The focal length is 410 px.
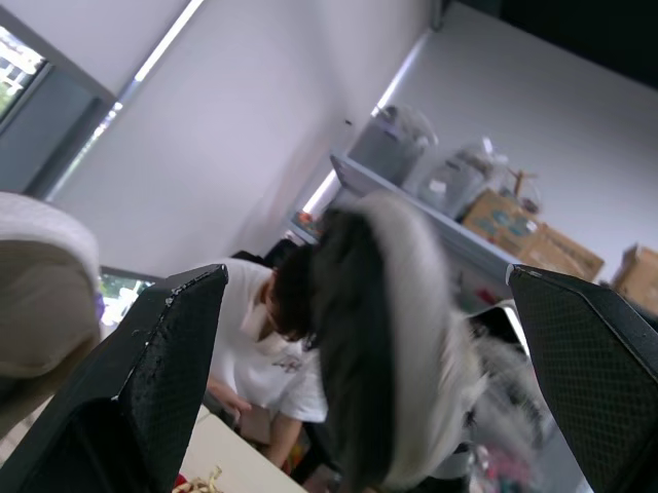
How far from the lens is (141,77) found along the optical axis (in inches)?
42.35

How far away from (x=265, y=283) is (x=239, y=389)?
0.951 ft

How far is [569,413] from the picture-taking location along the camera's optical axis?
7.8cm

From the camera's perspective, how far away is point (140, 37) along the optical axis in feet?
3.33

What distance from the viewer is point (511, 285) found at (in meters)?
0.11

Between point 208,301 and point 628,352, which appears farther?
point 208,301

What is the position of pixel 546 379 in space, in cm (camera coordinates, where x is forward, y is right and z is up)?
(8.7, 4.6, -2.8)

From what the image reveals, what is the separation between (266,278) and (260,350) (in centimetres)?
18.7

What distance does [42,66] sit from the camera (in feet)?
3.04

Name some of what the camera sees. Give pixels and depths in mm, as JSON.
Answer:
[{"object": "white shirt", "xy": [258, 354], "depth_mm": 1061}]

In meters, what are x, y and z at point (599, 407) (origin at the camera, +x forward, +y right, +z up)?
(0.069, 0.046, -0.027)

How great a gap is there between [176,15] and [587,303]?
4.117ft

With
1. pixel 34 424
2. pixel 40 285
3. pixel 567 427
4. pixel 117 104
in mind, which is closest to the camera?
pixel 34 424

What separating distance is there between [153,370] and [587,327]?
7.6cm

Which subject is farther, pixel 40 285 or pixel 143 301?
pixel 40 285

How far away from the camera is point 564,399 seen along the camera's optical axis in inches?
3.12

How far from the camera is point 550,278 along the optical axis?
87 mm

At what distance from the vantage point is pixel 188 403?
7.8cm
